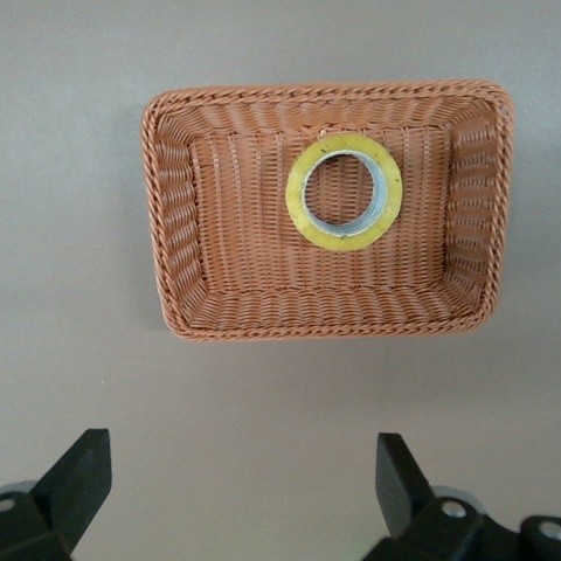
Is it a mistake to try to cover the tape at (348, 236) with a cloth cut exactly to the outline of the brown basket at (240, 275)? No.
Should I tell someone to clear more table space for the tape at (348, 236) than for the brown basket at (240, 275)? No.
